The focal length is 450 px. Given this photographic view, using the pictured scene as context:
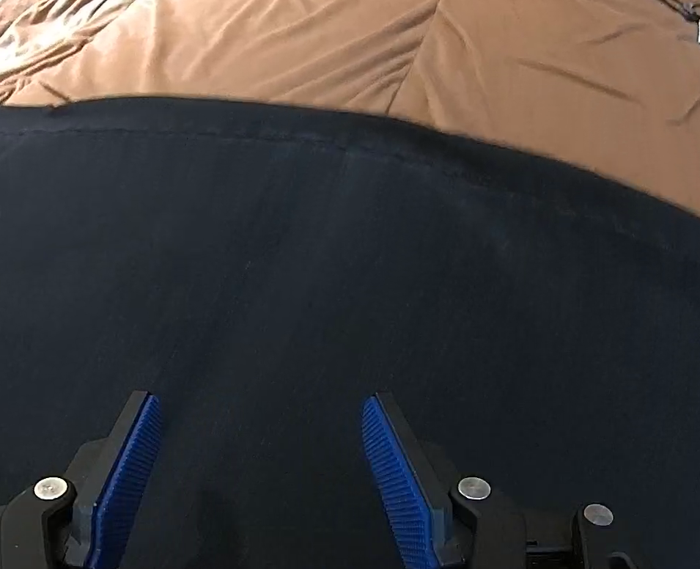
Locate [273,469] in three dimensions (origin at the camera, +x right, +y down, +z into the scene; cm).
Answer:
(-2.2, 5.8, 13.6)

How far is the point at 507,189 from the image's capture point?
196 millimetres

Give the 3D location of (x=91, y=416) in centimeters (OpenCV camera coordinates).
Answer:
(-9.2, 4.9, 14.5)

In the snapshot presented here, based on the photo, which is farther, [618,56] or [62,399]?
[618,56]

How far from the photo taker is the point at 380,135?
218 millimetres

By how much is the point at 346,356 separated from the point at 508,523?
93 millimetres

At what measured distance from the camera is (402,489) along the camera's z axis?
88mm

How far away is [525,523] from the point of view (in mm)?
73

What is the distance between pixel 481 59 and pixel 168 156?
9.36 inches

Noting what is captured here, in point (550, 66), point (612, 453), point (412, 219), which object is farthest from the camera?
point (550, 66)

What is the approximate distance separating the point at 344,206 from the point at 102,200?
0.12 m

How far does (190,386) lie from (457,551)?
112 mm

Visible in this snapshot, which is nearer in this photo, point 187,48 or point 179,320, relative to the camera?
point 179,320

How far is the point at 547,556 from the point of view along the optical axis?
71 mm

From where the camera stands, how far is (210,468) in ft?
0.45

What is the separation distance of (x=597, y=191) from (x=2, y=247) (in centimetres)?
29.9

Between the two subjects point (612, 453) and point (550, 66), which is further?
point (550, 66)

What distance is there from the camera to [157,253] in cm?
18.8

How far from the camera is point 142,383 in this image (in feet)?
0.50

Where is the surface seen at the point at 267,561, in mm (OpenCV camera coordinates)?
(-21, 82, 119)

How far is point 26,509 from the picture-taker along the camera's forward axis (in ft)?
0.20

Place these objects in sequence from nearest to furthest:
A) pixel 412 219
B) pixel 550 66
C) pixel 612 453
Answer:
pixel 612 453 → pixel 412 219 → pixel 550 66
